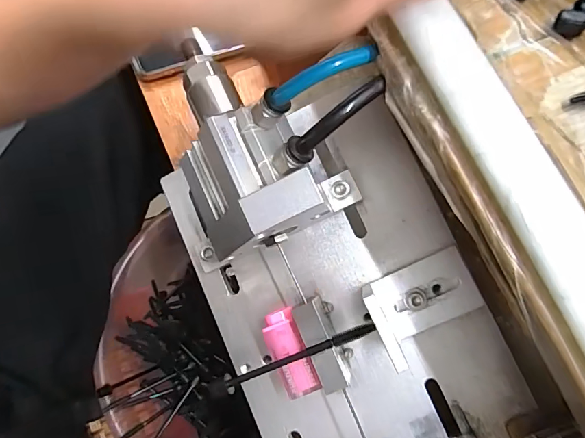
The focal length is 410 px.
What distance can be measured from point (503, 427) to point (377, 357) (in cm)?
7.8

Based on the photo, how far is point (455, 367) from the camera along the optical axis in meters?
0.235

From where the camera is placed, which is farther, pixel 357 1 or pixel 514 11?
pixel 514 11

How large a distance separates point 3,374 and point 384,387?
1.033ft

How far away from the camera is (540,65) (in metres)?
0.184

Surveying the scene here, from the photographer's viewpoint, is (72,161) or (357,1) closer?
(357,1)

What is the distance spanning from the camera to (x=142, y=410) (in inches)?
18.40

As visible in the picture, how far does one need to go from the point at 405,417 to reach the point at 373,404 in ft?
0.062

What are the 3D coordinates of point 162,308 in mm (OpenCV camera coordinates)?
(-159, 109, 495)

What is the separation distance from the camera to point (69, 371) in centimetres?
38.4

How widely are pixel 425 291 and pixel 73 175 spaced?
1.222 ft

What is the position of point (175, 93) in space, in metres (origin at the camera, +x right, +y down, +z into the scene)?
(-0.092, -0.098, 0.316)

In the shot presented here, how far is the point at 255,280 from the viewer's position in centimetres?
26.1

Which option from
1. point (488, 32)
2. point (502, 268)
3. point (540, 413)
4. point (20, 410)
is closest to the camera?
point (502, 268)

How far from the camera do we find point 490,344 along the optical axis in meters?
0.235

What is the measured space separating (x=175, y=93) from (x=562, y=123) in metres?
0.257

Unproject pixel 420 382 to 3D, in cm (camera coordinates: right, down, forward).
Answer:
(7.5, 9.6, 23.8)

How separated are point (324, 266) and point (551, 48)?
162 mm

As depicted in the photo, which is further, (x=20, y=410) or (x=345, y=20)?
(x=20, y=410)

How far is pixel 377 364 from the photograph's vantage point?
0.802ft

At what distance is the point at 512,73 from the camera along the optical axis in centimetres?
18.2

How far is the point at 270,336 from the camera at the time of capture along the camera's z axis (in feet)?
0.770

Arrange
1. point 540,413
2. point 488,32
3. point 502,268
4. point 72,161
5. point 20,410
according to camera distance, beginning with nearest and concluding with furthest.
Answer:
1. point 502,268
2. point 488,32
3. point 540,413
4. point 20,410
5. point 72,161
